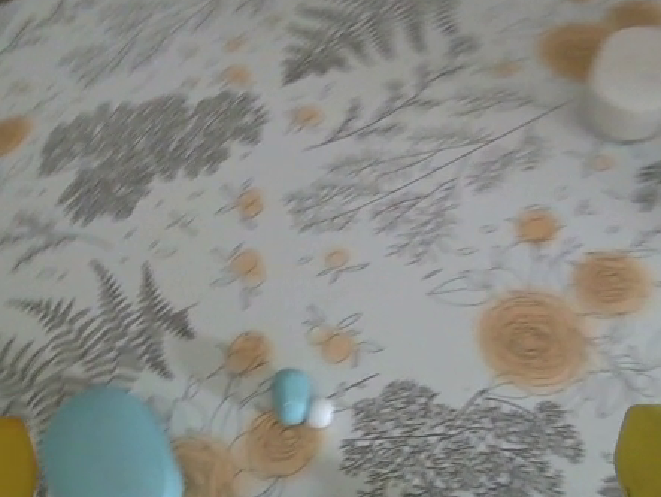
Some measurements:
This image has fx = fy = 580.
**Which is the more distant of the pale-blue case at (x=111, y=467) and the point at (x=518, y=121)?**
point at (x=518, y=121)

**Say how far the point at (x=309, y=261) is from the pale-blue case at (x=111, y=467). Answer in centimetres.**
11.7

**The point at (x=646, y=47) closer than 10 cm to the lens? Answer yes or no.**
no

